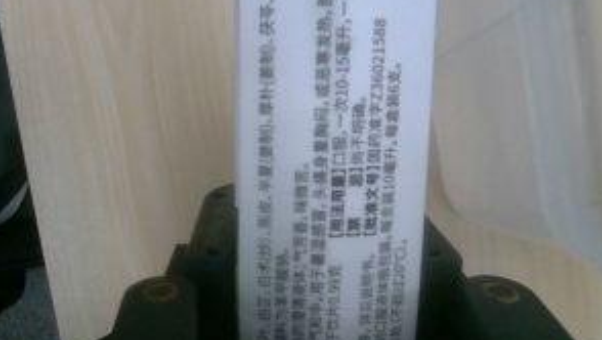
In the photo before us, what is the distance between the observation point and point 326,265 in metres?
0.07

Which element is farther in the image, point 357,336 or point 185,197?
point 185,197

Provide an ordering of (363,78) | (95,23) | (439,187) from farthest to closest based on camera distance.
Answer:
(439,187)
(95,23)
(363,78)

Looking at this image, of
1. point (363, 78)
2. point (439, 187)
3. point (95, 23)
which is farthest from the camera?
point (439, 187)

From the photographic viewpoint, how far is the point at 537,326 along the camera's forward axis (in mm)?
67

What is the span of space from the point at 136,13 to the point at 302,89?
20.0 centimetres

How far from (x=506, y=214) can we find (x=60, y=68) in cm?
26.1

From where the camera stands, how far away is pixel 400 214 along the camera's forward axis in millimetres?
70

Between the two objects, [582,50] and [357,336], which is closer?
[357,336]

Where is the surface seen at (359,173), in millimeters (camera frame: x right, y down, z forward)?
(8, 1, 67)

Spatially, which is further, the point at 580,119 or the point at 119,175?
the point at 580,119

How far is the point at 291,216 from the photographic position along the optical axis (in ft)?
0.22

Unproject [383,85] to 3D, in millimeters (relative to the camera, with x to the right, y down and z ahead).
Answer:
(12, -12, 66)

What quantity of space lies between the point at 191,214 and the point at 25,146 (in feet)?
0.31

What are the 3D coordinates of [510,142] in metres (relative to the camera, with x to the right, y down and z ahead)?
(0.117, -0.015, 0.262)

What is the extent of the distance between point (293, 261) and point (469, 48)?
0.22 metres

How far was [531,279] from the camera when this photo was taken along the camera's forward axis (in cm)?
27.3

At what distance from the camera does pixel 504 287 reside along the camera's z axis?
7.7 cm

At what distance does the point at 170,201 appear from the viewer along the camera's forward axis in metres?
0.24

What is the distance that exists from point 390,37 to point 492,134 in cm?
21.6

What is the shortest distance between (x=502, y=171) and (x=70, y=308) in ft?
0.84

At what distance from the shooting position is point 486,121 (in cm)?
25.8

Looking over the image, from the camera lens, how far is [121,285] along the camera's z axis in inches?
9.35
